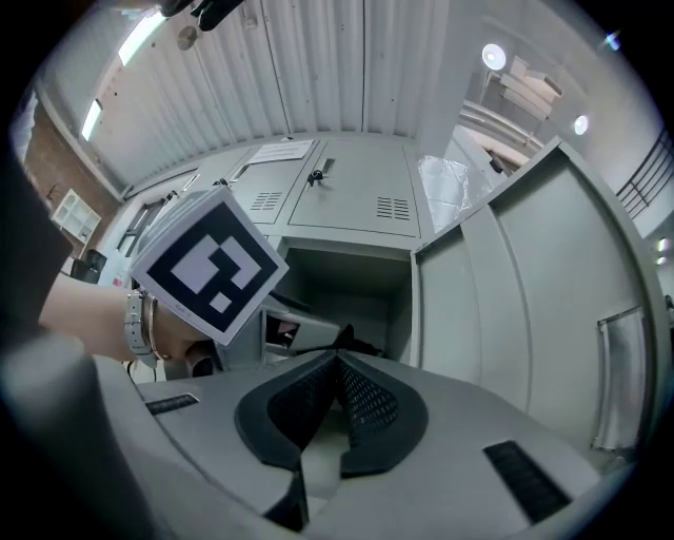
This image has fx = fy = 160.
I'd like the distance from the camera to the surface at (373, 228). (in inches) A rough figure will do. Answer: Roughly 11 inches.
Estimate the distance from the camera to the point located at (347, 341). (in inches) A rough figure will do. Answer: Maybe 16 inches.
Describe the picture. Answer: A fisheye view shows a gripper with dark jaws in front of grey metal lockers, with a black-and-white square marker and a person's arm wearing a wristband at the left.
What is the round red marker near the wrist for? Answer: The marker near the wrist is a square black-and-white one, not round and red, and its purpose can't be told for sure from the photo.
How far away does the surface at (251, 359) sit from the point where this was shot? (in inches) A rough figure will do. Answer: Its depth is about 4 inches.
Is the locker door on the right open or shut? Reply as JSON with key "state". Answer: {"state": "open"}
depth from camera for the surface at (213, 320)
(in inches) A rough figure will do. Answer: Maybe 3 inches.
